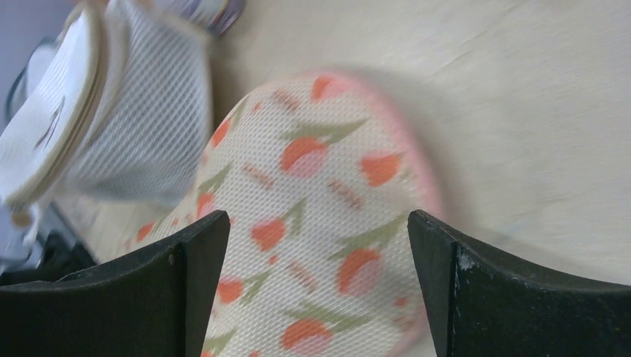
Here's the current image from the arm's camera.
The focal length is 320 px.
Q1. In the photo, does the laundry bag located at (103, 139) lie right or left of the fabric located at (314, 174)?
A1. Left.

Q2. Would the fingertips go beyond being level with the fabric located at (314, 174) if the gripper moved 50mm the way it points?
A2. Yes.

